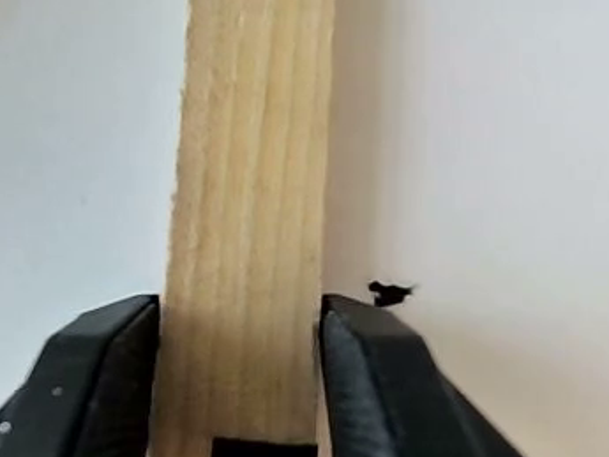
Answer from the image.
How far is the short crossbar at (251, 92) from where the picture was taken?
About 0.10 meters
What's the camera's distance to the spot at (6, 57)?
About 0.12 meters
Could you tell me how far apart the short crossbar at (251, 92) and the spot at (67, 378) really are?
About 0.06 meters
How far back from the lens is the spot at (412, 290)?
About 0.11 meters
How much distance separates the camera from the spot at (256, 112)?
About 0.10 meters
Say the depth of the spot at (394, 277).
About 0.11 meters
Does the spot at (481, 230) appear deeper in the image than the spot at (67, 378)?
Yep
